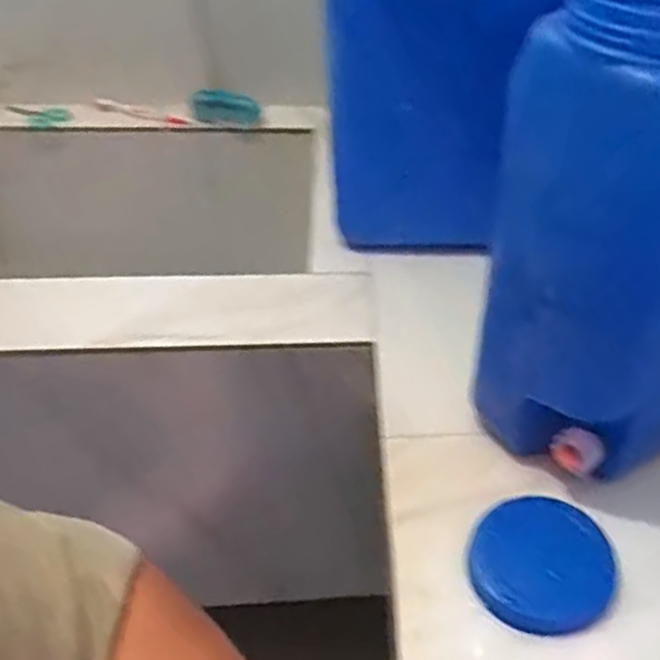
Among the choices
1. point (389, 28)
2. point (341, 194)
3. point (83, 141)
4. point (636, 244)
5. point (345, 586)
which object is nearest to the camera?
point (636, 244)

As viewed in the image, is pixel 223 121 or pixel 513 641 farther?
pixel 223 121

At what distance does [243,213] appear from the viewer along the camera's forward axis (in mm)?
1232

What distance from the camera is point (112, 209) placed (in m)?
1.20

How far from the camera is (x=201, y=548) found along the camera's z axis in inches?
40.81

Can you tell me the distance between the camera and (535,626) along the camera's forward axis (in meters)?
0.57

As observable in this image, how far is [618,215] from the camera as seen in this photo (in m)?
0.54

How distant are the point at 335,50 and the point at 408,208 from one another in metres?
0.20

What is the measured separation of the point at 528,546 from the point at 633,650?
0.11 m

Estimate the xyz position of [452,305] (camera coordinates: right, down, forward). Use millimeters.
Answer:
(146, -30, 890)

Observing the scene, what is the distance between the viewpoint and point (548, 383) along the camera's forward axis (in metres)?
0.61

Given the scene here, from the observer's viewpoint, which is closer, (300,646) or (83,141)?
(300,646)

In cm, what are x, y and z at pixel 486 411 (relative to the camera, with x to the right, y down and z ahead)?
(14.8, 7.7, 69.8)

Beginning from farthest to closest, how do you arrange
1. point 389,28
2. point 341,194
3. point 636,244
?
point 341,194 → point 389,28 → point 636,244

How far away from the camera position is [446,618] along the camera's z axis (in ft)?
1.90

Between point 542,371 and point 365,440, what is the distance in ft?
1.23

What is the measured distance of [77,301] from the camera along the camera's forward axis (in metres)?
0.91

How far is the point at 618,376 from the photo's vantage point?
57.8 centimetres

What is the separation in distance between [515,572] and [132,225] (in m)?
0.84

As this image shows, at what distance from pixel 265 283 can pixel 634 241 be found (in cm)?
49.2

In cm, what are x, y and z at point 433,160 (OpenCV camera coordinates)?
(12.2, -19.8, 87.9)

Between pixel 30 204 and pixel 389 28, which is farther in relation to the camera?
pixel 30 204

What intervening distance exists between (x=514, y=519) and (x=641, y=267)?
237mm
